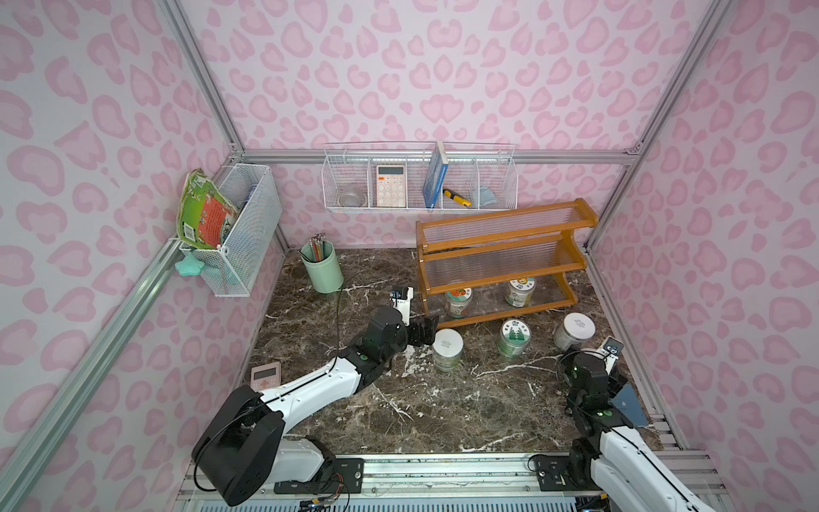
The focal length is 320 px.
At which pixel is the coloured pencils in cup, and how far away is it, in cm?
(317, 243), 100.3 cm
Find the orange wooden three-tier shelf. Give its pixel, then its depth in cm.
(492, 265), 113.7 cm
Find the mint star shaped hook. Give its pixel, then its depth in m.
(190, 266), 0.639 m
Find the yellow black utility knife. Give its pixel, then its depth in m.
(461, 200), 0.965 m
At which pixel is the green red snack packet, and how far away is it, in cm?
(204, 218), 74.7 cm
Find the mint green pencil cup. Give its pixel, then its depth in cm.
(325, 275), 103.5 cm
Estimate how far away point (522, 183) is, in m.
1.07
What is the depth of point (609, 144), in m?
0.97
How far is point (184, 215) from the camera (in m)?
0.68
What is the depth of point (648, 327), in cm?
97.4
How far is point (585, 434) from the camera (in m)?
0.62
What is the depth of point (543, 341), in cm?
97.7
